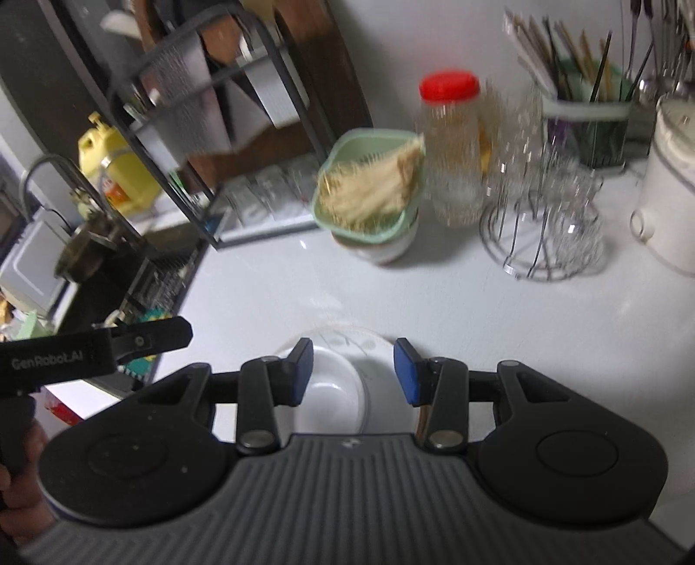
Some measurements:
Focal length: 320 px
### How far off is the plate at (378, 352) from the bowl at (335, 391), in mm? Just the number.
61

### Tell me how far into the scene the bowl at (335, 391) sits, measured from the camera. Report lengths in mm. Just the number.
313

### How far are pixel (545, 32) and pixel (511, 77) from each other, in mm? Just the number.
120

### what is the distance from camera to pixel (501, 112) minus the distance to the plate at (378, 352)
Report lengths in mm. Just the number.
56

